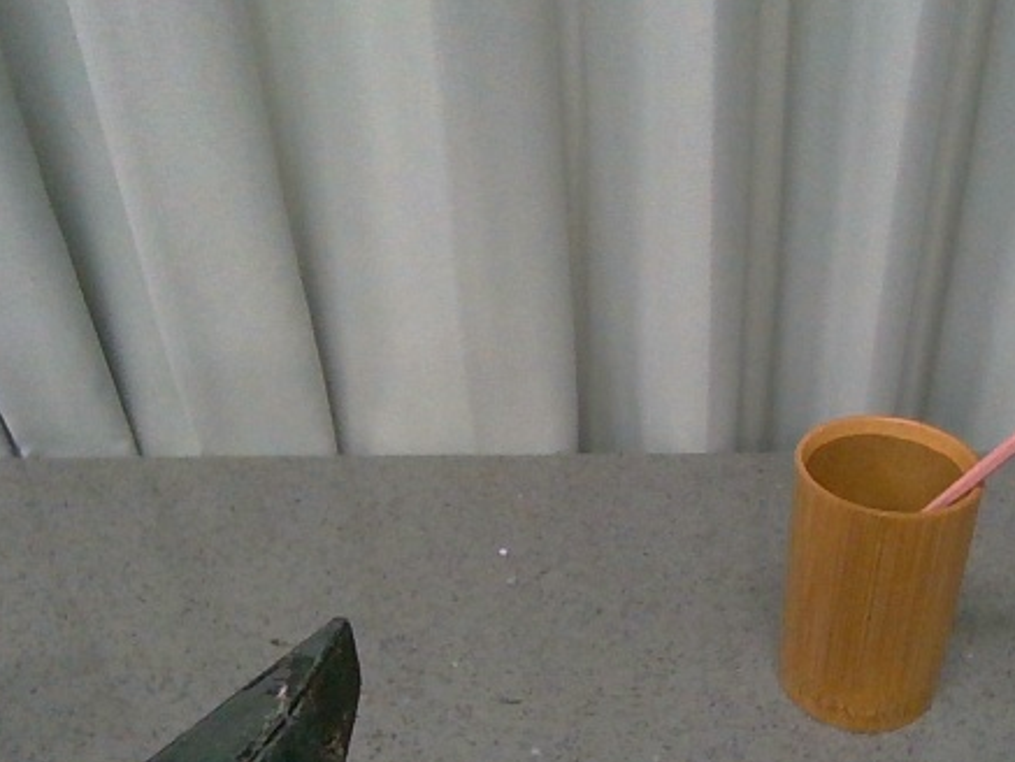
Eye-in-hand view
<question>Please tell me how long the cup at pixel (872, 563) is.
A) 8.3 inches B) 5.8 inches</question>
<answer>B</answer>
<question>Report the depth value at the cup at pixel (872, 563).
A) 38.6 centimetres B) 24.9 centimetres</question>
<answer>A</answer>
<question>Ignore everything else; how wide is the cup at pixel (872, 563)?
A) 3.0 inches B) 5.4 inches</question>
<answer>A</answer>
